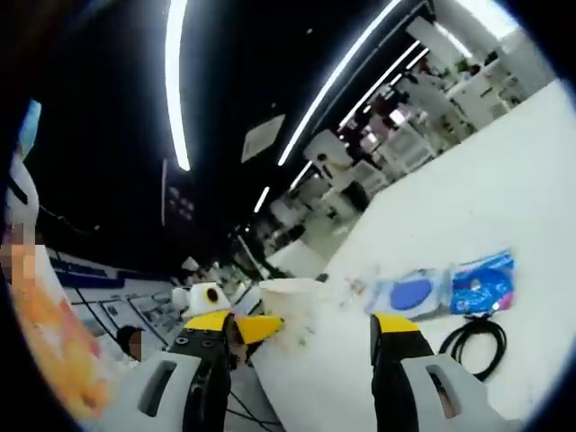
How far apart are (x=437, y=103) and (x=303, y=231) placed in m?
4.55

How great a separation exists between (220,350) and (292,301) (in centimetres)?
11.8

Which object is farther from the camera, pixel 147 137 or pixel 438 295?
pixel 147 137

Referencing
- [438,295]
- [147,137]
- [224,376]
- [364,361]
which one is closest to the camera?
[224,376]

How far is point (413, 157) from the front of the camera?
200.2 centimetres

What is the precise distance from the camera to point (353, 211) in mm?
4295

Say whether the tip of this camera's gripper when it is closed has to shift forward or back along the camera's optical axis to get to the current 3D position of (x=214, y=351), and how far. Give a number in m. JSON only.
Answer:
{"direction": "back", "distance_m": 0.063}

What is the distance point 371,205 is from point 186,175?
3.343 feet

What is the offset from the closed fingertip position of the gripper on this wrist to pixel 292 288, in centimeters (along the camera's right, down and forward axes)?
(-1.7, 1.0, 6.0)

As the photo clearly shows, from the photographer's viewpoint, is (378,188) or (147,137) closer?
(147,137)

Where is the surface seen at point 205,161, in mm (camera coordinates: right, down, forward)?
(-1548, -1052, 2790)

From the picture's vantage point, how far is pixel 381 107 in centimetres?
257.3

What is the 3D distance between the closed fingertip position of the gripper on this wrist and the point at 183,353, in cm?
9.3

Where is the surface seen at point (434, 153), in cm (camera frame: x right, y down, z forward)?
(170.6, -89.3, 182.6)

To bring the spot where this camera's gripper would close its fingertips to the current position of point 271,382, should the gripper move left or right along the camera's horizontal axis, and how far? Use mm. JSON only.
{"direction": "left", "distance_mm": 91}

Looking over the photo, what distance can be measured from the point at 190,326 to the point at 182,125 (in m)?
2.11

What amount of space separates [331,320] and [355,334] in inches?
5.12

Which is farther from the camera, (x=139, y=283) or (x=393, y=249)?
(x=139, y=283)

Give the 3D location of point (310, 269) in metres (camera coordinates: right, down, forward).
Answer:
(0.150, 0.539, 2.234)

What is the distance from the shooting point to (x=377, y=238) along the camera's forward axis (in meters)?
0.71

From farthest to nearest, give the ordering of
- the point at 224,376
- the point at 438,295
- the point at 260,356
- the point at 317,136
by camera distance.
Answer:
the point at 317,136 > the point at 260,356 > the point at 438,295 > the point at 224,376

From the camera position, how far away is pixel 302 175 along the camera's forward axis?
5.16 m

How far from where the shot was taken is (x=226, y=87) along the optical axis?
186.2 cm

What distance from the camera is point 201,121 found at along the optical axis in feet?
6.63

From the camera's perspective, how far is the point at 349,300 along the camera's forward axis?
1.711ft

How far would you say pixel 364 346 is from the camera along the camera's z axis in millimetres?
325

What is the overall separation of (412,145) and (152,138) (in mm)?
3227
